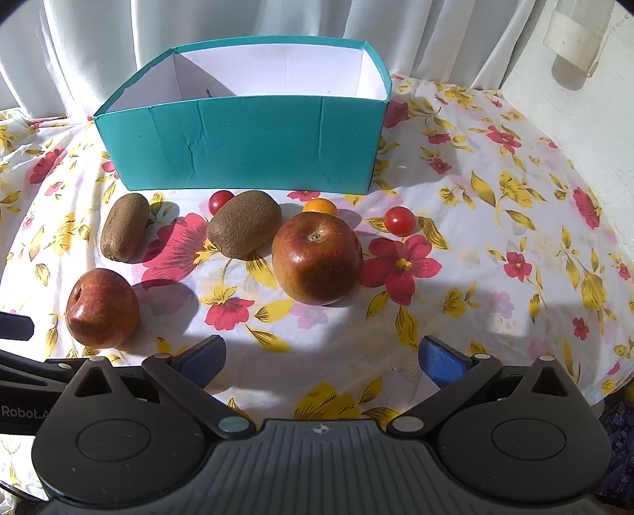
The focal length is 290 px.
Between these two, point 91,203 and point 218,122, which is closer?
point 218,122

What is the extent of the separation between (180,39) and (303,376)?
50.5cm

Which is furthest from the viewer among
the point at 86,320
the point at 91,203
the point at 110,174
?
the point at 110,174

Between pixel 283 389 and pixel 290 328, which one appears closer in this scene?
pixel 283 389

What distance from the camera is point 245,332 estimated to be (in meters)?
0.22

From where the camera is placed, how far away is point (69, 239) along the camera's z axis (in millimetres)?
251

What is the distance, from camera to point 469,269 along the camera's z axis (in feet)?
0.86

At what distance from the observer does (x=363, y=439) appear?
2.05 inches

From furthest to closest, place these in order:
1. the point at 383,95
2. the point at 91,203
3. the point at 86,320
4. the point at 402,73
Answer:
1. the point at 402,73
2. the point at 91,203
3. the point at 383,95
4. the point at 86,320

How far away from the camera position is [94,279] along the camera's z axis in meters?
0.17

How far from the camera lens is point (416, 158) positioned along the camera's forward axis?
340 millimetres

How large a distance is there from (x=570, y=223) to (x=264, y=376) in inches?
17.62

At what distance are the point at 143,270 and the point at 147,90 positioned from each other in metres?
0.25

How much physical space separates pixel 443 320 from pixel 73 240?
393mm

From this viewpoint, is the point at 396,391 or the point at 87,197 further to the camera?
the point at 87,197

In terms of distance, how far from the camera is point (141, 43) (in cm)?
29.5

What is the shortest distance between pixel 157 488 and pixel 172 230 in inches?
10.66

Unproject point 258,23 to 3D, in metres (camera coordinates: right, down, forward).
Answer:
(-0.101, -0.395, 0.351)

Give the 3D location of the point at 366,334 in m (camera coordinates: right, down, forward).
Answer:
(0.036, 0.052, 0.224)

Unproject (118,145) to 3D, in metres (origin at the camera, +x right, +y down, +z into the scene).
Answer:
(-0.203, -0.122, 0.228)

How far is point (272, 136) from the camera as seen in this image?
0.23 m

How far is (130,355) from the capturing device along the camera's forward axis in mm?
199

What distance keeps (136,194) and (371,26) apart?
454 millimetres
